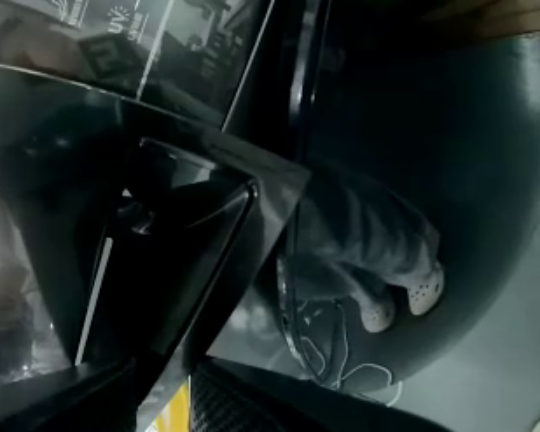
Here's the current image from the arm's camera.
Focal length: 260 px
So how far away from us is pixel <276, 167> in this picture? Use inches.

approx. 3.0 in

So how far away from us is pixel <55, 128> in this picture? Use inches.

approx. 2.4 in

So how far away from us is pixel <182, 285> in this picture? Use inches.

approx. 3.1 in

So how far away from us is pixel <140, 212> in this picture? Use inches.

approx. 2.9 in

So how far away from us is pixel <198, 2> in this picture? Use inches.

approx. 4.0 in

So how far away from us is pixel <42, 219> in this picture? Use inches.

approx. 2.5 in

